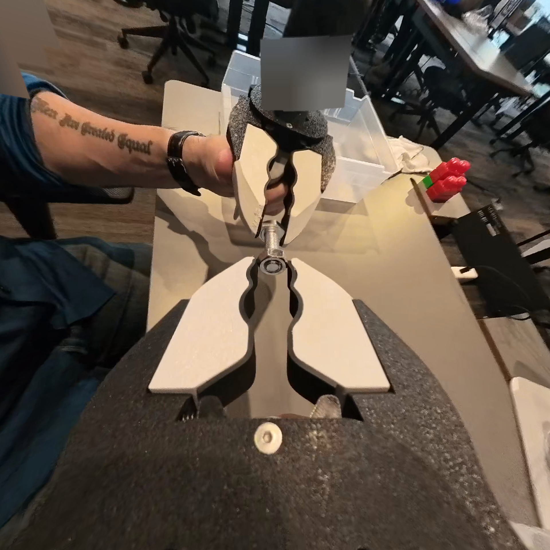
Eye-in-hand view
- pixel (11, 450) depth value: 0.271 metres
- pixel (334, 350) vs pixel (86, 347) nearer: pixel (334, 350)
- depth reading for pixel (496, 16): 2.262 metres
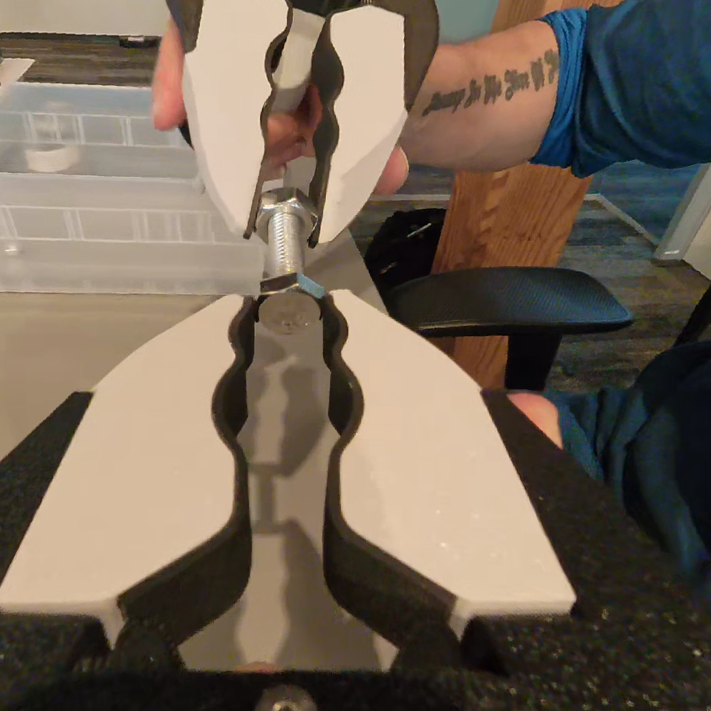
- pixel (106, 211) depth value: 0.354 metres
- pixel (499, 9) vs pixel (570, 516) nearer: pixel (570, 516)
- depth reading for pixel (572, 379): 1.608 metres
